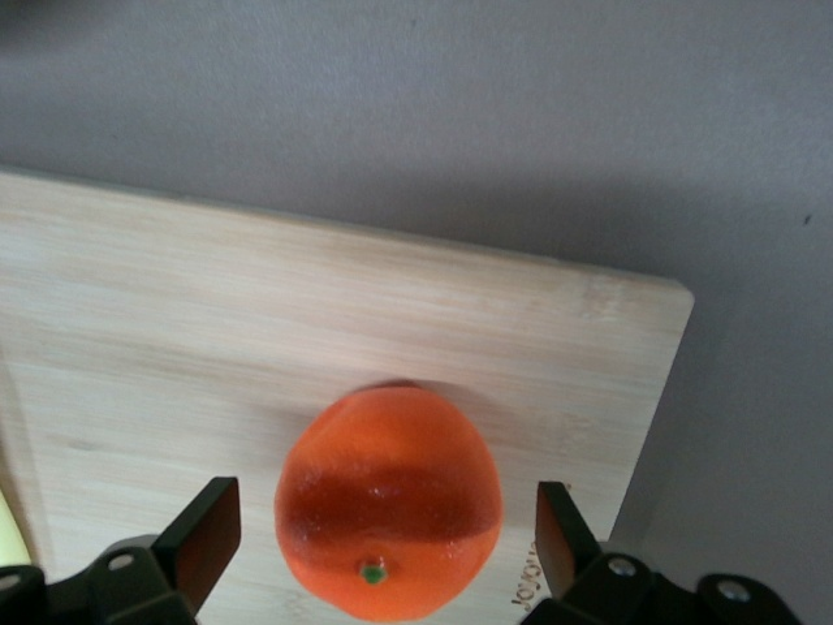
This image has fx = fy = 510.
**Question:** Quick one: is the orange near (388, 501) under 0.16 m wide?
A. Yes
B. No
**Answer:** A

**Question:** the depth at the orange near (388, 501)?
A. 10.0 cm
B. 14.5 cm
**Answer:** B

